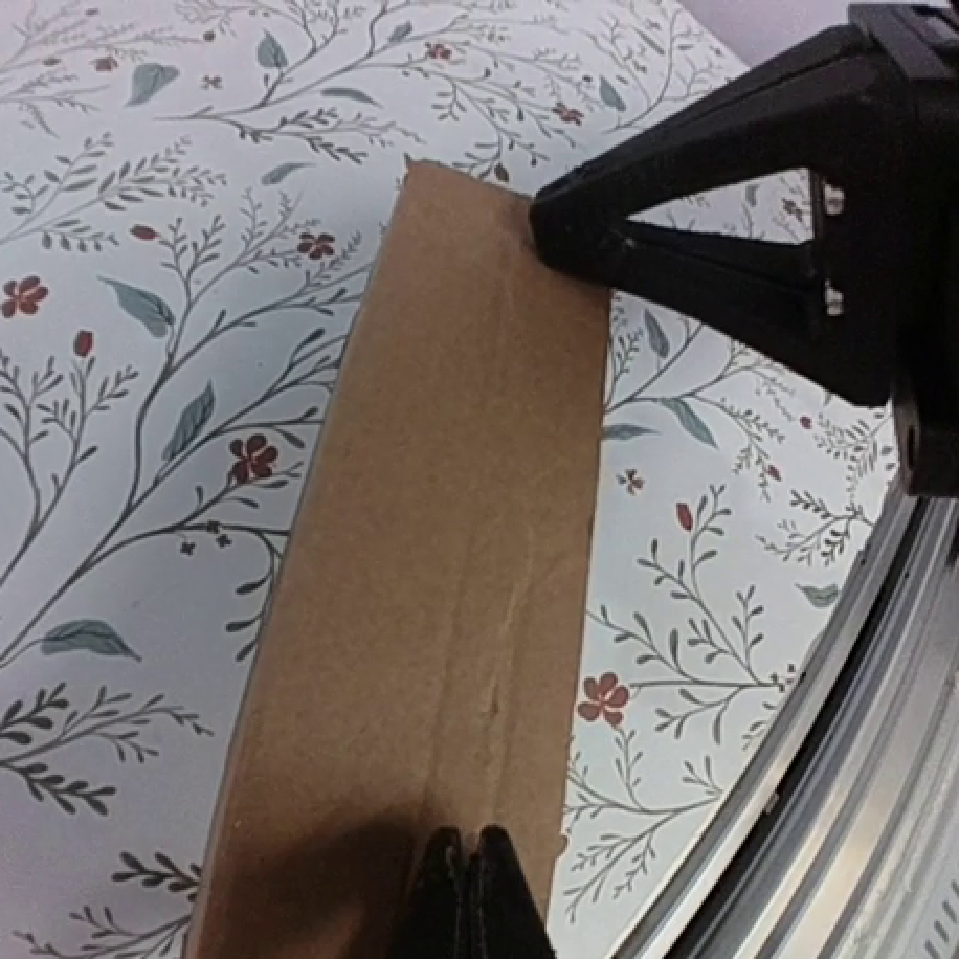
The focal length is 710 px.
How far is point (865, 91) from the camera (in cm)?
8.5
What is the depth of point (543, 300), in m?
0.14
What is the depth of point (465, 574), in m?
0.11
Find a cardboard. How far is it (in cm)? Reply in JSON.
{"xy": [411, 696], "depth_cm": 10.4}
